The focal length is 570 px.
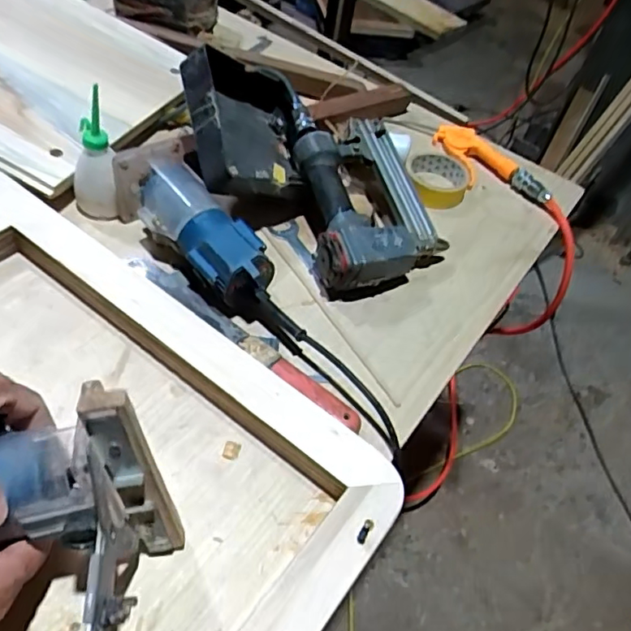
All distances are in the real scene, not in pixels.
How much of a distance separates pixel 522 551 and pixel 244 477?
99.1 centimetres

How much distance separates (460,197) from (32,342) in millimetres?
539

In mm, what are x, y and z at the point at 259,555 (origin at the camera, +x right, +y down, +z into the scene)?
(-44, 189, 448)

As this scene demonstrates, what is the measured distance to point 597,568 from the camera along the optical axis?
123.1 centimetres

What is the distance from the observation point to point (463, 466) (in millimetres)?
1371

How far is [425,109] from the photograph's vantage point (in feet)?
3.029

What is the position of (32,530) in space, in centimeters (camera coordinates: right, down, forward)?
(-18.2, 13.8, 36.4)

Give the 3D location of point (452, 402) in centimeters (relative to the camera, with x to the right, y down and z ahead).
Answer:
(35.3, 22.4, 145.9)

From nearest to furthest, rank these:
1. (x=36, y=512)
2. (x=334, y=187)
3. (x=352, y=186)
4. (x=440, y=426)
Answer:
(x=36, y=512), (x=334, y=187), (x=352, y=186), (x=440, y=426)

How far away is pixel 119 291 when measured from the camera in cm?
54.3

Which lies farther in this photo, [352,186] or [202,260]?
[352,186]

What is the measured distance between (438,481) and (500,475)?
16.7 centimetres

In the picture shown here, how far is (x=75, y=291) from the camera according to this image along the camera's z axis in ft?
1.865

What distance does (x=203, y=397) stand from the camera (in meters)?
0.528

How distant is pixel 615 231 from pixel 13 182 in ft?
6.125

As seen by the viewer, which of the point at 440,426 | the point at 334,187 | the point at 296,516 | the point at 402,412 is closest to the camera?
the point at 296,516

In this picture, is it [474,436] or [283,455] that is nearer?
[283,455]

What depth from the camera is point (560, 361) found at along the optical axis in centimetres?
156.5

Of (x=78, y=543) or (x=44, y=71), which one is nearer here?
(x=78, y=543)

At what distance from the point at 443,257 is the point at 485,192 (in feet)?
0.560

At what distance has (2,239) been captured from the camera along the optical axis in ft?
1.889

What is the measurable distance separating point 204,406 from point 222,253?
0.146 m

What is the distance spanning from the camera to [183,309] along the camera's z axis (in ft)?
1.799
